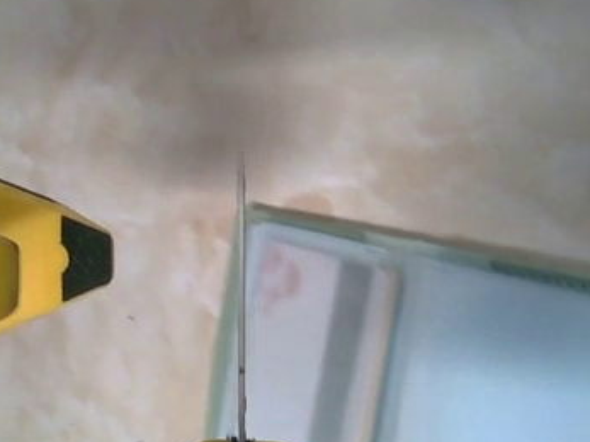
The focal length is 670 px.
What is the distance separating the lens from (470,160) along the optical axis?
18.9cm

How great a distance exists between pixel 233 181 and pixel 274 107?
0.108 feet

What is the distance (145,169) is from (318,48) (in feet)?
0.356

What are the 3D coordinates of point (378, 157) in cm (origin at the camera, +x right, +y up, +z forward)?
(2.5, 2.0, 21.0)

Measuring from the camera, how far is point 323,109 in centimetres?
22.7

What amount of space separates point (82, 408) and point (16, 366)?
8.0cm

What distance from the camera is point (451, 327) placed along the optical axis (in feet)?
0.598

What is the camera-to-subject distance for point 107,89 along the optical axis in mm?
326

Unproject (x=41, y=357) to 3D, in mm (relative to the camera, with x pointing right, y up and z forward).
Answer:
(-140, -76, 358)

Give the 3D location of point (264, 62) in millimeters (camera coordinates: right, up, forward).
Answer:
(-12, 59, 248)

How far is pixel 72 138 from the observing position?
1.142 feet

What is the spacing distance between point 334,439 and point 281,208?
0.263 ft

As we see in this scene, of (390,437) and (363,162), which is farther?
(363,162)

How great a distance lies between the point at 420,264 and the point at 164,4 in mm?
178

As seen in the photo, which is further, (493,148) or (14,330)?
(14,330)

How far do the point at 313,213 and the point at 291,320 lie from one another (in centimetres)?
3.6

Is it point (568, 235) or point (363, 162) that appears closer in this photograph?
point (568, 235)

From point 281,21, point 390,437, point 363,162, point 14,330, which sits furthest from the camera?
point 14,330

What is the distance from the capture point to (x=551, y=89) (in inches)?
6.87

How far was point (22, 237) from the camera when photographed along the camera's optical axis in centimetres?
18.0

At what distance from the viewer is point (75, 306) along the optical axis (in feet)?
1.098

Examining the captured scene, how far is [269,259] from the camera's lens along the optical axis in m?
0.238

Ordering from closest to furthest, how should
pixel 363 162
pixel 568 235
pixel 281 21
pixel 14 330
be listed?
pixel 568 235
pixel 363 162
pixel 281 21
pixel 14 330
